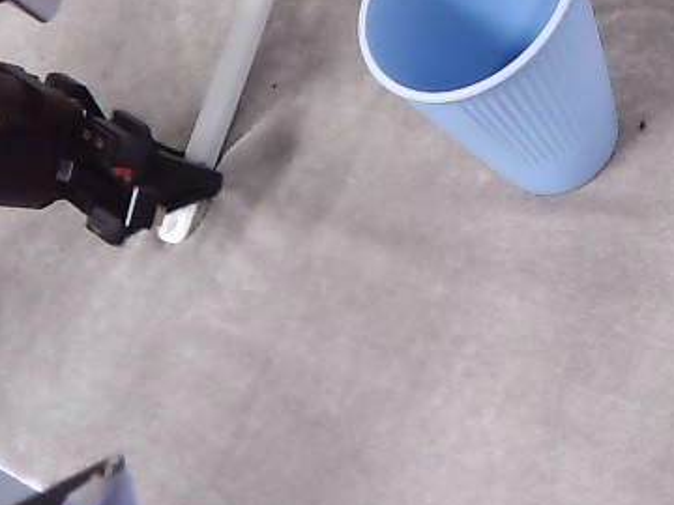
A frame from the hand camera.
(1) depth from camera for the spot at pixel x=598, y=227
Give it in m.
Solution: 0.354m.
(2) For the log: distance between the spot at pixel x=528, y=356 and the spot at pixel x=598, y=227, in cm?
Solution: 6.3cm.
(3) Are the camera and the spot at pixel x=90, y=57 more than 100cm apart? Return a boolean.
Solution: False
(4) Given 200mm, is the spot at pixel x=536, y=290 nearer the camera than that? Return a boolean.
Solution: False
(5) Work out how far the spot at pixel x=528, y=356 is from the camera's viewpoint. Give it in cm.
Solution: 35.0cm.
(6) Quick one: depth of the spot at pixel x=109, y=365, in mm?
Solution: 482mm.
